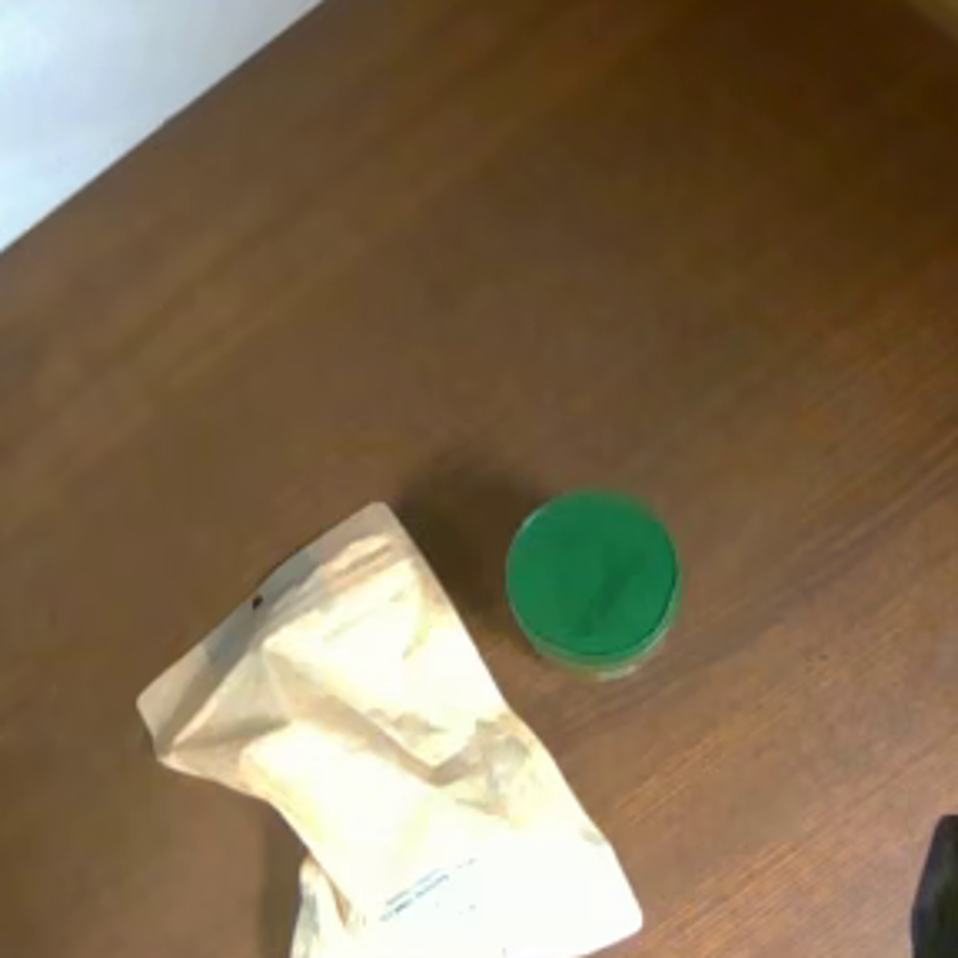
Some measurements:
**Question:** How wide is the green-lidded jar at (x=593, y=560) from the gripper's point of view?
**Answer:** 6.6 cm

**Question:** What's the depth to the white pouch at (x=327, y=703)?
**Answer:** 47.1 cm

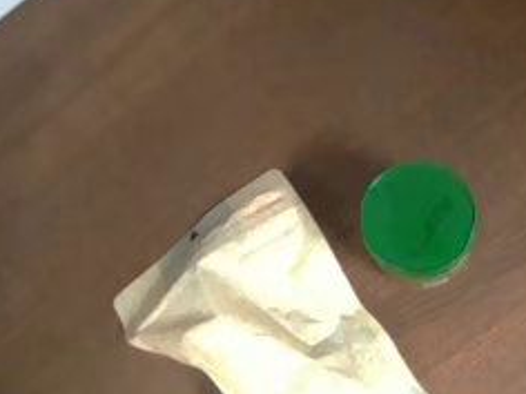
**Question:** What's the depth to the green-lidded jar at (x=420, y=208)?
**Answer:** 41.6 cm

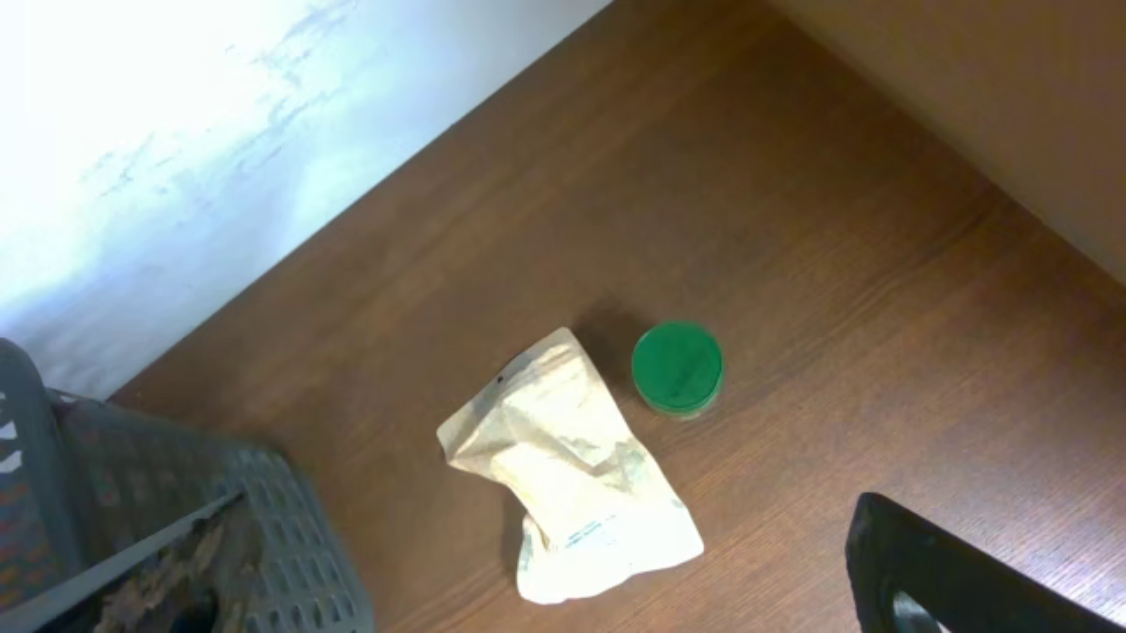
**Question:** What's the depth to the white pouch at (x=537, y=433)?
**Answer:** 47.1 cm

